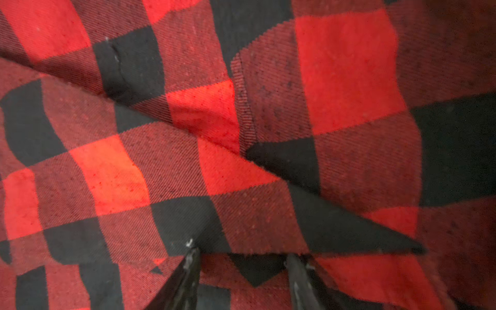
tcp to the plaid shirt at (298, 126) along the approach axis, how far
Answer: ~1.7 centimeters
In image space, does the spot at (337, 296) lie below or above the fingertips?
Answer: below
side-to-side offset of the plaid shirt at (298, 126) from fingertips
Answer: right: 2.8 centimeters
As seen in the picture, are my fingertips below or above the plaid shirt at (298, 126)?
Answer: below
